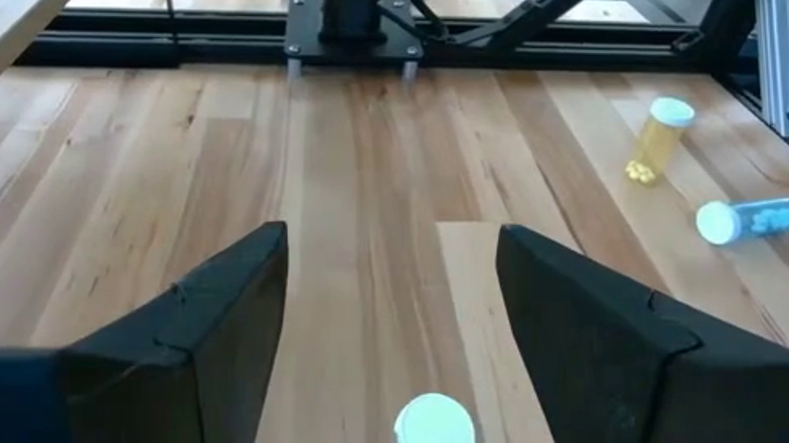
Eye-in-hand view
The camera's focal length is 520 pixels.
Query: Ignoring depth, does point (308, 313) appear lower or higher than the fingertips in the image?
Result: In the image, point (308, 313) appears lower than the fingertips.
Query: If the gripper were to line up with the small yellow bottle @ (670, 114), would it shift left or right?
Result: My answer: right.
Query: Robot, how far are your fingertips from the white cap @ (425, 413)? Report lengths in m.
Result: About 0.103 metres.
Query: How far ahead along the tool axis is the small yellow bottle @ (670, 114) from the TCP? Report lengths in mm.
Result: Approximately 238 millimetres.
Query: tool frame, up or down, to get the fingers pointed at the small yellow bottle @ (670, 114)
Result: It's down in the gripper's frame.
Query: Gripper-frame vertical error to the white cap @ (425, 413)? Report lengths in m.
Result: It's 0.091 metres down in the gripper's frame.
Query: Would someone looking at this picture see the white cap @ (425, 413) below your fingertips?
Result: Yes.
